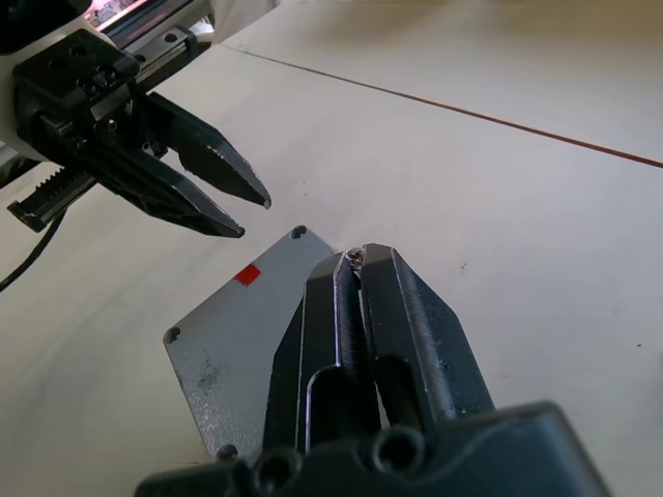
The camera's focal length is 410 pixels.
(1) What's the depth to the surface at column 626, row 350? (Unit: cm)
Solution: About 15.3 cm.
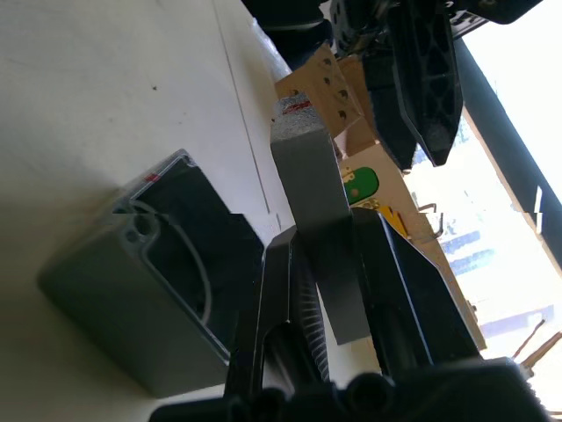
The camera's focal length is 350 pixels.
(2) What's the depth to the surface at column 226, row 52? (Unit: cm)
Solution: About 42.8 cm.
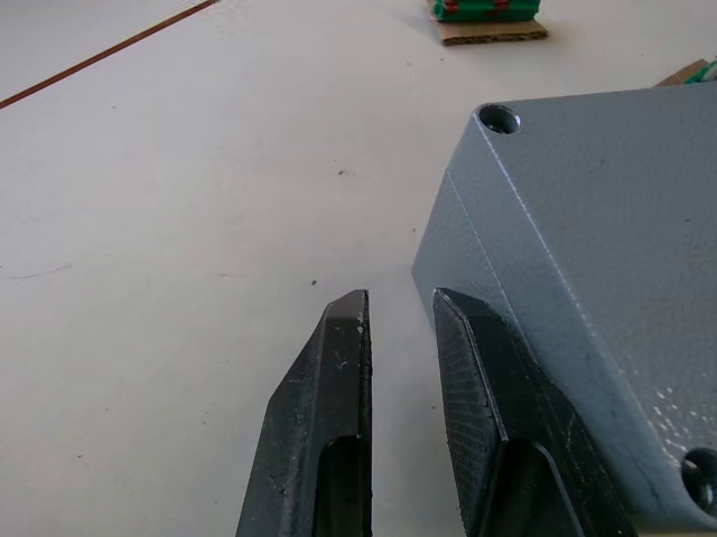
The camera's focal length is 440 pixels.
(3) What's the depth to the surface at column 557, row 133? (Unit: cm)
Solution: About 8.4 cm.
